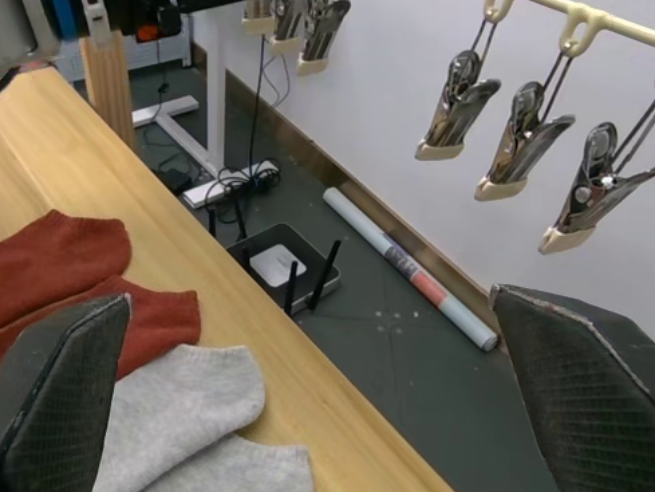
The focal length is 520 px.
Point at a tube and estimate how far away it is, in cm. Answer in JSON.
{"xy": [409, 272], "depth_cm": 126.7}
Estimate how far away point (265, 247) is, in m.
1.284
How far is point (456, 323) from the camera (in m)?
1.187
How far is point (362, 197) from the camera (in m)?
1.413
